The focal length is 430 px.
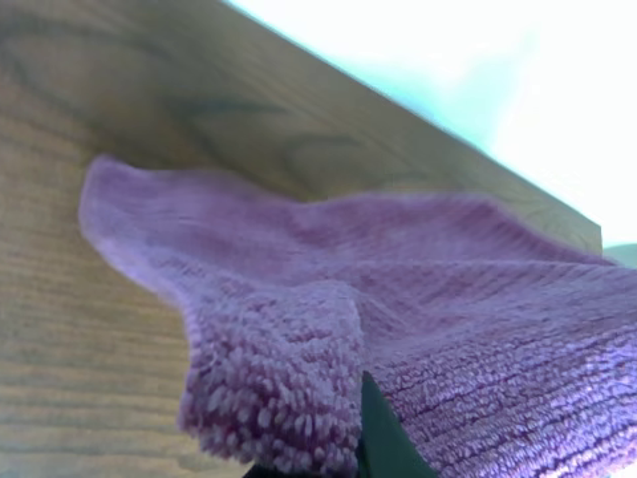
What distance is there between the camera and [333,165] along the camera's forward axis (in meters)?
0.401

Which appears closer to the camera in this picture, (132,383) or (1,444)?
(1,444)

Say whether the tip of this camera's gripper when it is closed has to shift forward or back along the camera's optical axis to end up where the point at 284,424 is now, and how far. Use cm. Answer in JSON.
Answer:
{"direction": "back", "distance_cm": 2.8}

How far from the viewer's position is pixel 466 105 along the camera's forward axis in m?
0.500

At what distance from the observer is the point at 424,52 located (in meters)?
0.417

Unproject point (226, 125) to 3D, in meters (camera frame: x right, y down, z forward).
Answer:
(-0.070, -0.087, 0.333)

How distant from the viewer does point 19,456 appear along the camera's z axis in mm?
236

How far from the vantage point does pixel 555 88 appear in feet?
1.530

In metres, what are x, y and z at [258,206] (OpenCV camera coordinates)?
(-0.047, -0.025, 0.340)

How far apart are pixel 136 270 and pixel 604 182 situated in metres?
0.742

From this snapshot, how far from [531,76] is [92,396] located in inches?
19.17

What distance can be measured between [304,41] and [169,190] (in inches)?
7.78

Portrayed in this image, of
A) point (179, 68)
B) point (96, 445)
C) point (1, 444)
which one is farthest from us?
point (179, 68)

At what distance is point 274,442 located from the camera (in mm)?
65

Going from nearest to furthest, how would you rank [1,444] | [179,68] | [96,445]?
[1,444] → [96,445] → [179,68]

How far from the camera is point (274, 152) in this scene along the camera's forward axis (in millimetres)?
359

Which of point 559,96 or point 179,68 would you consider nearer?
point 179,68

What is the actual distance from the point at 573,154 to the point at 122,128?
59.6cm

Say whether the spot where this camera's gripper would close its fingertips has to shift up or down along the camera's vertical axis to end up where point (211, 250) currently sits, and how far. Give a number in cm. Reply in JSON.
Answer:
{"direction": "up", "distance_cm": 2.6}

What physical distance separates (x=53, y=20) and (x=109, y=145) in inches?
3.09

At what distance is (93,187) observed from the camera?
0.883 feet

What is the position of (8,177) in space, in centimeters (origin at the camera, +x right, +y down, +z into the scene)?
(-17.2, -3.4, 24.3)

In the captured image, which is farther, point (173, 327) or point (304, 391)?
point (173, 327)

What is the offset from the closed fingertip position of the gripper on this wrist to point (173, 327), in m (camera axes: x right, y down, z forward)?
(-0.101, 0.026, 0.201)

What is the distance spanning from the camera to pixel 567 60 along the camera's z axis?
425mm

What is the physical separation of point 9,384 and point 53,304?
46 mm

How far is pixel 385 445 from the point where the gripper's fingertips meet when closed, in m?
0.033
